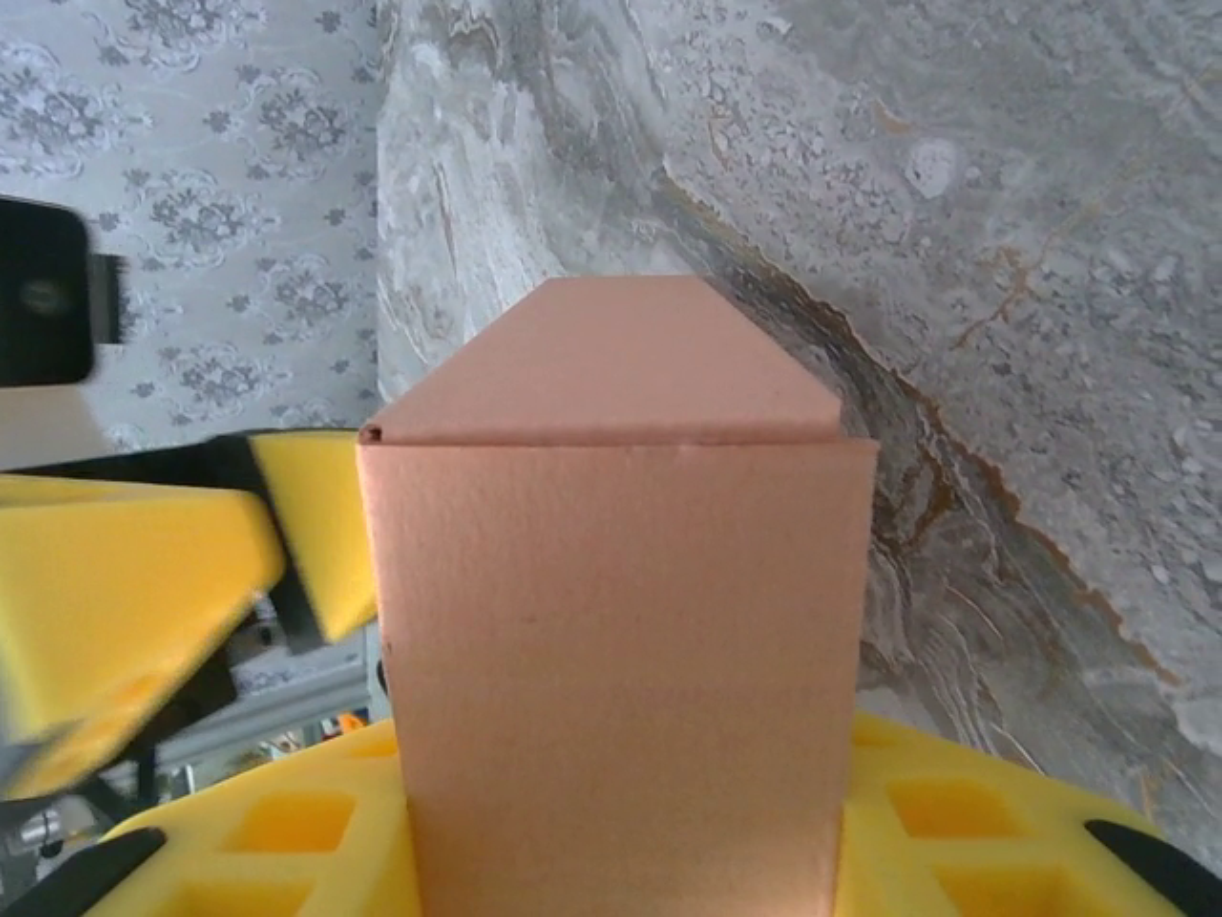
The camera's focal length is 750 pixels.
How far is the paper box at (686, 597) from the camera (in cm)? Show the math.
Physical size ~ 3.9 cm
Endpoints: (379, 597), (862, 597)
Size in pixels = 862 - 379 = 483 px
Distance = focal length * physical size / size in pixels = 750 * 3.9 / 483 = 6.1 cm
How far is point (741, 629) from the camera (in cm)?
6.0
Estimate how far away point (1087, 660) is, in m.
0.129
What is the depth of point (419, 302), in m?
0.411
